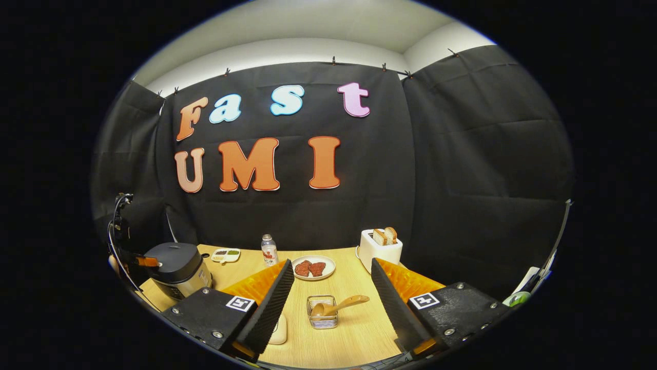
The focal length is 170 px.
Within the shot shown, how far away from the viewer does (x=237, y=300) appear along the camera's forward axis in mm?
61

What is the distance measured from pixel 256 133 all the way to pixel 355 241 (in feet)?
2.99

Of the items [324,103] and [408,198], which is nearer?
[324,103]

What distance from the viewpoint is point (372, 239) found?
0.60 metres

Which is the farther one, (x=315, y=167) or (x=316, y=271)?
(x=315, y=167)

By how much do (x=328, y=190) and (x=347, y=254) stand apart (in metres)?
0.39

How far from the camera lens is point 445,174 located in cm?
72.6

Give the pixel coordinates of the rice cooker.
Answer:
(177, 270)

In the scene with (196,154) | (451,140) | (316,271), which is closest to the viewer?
(316,271)

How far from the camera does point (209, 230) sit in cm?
80.1

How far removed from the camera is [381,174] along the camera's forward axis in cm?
91.9

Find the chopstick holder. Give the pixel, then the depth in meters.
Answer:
(323,311), 0.301 meters

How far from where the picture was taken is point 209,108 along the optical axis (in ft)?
2.34

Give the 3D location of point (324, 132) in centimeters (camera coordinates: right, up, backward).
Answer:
(-3.1, 34.6, -84.8)

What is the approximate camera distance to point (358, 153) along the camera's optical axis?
0.89 m

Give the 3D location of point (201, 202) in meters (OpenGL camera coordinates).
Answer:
(-0.787, -0.097, -0.774)

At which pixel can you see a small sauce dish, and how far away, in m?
[225, 255], 0.674 m

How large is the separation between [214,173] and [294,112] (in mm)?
607

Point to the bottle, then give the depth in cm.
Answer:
[268, 250], 59.2 cm

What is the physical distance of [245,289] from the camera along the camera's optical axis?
0.08m

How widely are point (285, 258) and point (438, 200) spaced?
885 millimetres
